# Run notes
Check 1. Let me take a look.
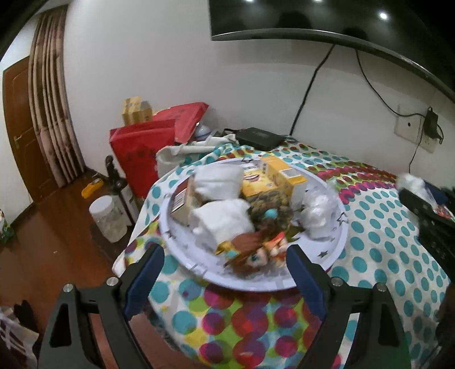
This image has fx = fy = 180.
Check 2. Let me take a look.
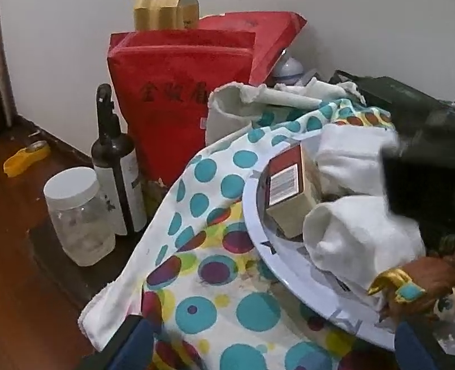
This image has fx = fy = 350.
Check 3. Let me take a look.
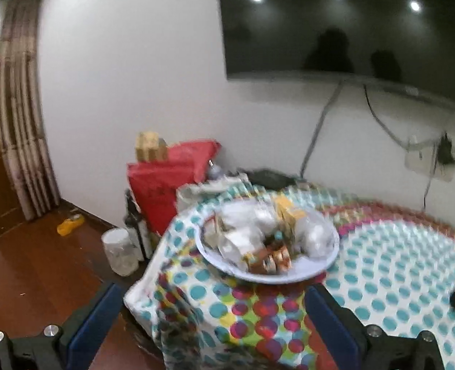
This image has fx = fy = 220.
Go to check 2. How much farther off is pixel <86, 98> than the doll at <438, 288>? 1134 mm
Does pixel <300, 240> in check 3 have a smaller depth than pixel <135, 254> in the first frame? No
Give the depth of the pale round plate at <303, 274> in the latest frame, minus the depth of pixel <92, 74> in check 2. -897 mm
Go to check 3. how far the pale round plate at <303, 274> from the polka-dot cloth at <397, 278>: 188 mm
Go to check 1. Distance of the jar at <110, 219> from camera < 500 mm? Yes
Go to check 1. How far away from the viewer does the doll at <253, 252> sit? 149 mm
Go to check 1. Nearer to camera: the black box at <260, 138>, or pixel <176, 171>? Pixel <176, 171>
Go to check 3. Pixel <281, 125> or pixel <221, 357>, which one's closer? Pixel <221, 357>
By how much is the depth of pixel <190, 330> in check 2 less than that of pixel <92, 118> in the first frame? 895 mm
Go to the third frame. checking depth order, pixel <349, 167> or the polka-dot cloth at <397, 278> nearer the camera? The polka-dot cloth at <397, 278>
